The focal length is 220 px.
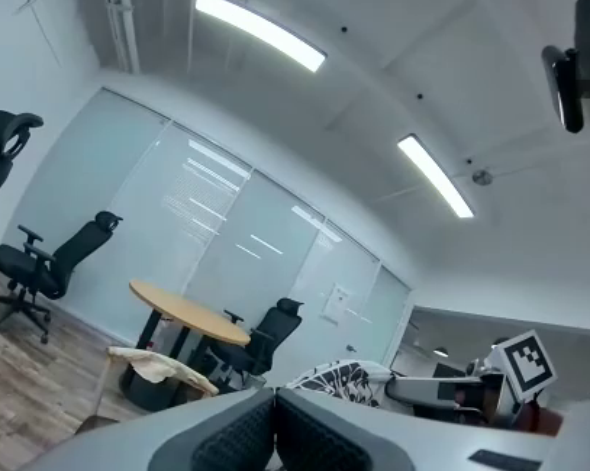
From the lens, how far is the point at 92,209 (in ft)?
5.853

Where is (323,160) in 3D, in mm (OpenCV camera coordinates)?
(399, -1033, 3031)

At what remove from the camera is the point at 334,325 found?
8.841 feet

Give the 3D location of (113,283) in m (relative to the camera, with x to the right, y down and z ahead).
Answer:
(-1.817, 0.408, 1.755)

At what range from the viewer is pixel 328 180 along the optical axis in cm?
300.7

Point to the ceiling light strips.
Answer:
(258, 29)

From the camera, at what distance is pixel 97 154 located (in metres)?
1.892

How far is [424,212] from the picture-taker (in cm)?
371.7

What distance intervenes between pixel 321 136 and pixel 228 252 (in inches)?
81.00

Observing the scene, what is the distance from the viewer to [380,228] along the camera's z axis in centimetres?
327.5

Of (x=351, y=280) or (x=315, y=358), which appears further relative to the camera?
(x=351, y=280)

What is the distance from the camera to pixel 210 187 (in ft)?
7.700

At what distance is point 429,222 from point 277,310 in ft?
10.580

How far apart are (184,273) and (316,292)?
1562 millimetres

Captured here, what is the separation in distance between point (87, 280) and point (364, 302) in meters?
3.404

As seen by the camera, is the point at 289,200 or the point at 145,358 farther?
the point at 289,200

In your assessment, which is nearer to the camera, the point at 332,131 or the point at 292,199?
the point at 292,199

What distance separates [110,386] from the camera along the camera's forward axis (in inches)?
37.99
